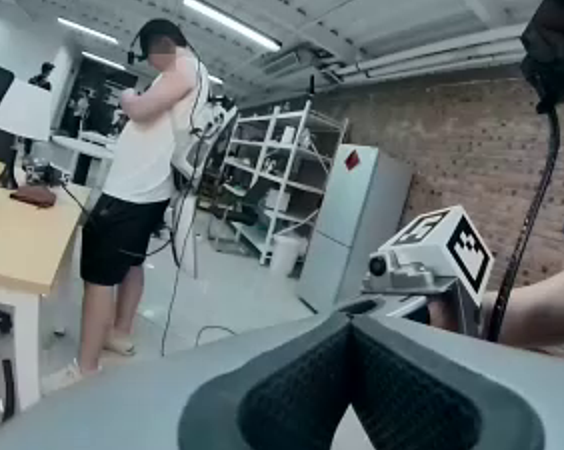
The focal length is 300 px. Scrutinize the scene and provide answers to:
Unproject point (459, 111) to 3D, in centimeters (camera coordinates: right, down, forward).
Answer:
(155.0, -98.5, 223.2)

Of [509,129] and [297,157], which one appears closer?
[509,129]

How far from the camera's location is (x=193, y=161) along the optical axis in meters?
1.159

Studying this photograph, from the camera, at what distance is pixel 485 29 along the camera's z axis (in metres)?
1.894

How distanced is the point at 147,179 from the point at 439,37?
2890 mm

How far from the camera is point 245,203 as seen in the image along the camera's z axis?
4150mm

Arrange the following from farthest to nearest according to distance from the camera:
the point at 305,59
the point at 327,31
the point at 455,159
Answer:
the point at 305,59 → the point at 327,31 → the point at 455,159

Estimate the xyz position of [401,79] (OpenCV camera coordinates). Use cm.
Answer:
(129.0, -161.2, 290.0)

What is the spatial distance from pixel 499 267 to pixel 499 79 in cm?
157.4

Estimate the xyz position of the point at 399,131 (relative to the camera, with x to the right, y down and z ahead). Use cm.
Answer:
(118.5, -95.2, 281.8)

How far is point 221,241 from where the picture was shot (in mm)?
4022

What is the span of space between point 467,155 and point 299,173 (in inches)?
87.04

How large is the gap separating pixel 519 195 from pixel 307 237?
2.384m

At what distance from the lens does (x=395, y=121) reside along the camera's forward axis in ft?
9.461

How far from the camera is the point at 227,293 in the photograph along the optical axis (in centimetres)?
259.9

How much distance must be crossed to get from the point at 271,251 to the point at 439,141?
7.206 ft

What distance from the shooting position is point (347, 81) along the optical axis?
3.477 metres

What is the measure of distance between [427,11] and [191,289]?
10.246 feet

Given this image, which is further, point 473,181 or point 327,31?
point 327,31

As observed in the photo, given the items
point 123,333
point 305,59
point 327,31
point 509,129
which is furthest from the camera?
point 305,59

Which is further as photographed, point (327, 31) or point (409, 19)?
point (327, 31)

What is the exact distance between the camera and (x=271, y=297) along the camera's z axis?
2767 mm

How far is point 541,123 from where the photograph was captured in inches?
62.87
